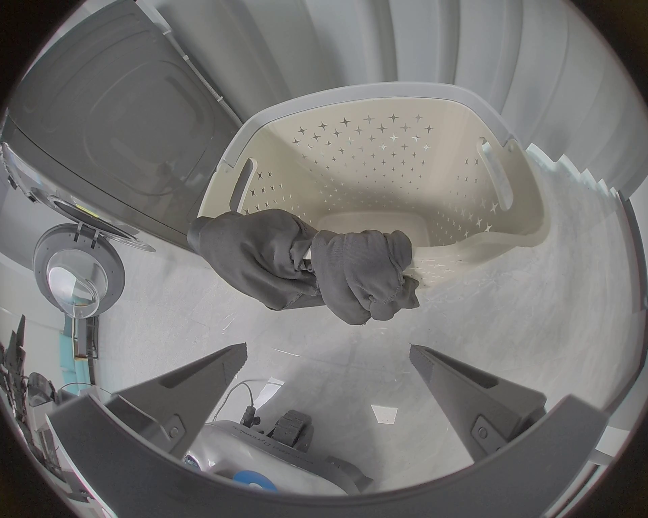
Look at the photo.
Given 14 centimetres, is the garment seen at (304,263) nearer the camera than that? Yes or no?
no
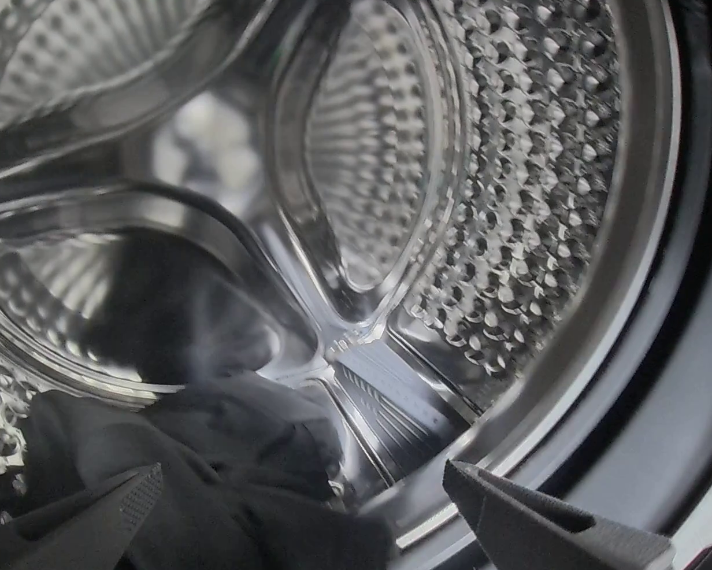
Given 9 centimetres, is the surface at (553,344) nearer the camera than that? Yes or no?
no
